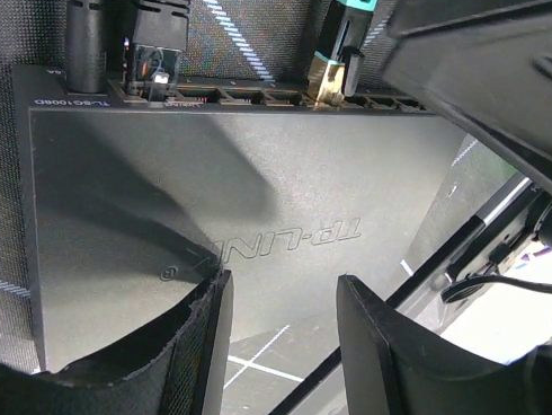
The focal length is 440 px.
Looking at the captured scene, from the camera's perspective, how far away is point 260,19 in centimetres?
13.3

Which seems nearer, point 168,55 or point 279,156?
point 168,55

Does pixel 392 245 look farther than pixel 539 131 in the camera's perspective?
Yes

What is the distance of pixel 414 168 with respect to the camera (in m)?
0.18

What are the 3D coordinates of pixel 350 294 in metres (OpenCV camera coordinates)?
(0.020, 0.023, 0.115)

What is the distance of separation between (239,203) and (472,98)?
72 mm

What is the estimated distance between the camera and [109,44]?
114mm

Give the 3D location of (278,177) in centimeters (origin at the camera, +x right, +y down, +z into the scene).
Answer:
(0.1, -0.9, 13.9)

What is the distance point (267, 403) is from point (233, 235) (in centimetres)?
19.0

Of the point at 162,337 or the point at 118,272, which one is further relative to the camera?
the point at 118,272

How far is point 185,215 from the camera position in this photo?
127 mm

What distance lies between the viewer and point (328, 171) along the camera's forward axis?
151mm

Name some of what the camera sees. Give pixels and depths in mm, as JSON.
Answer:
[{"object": "switch port", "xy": [274, 97], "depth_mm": 134}]

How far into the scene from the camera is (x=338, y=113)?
13.8 centimetres

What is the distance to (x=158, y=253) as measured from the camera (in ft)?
0.43

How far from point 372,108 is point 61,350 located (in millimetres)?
124

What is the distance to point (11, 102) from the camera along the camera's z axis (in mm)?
111

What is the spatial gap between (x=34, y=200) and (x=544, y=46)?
12.3cm
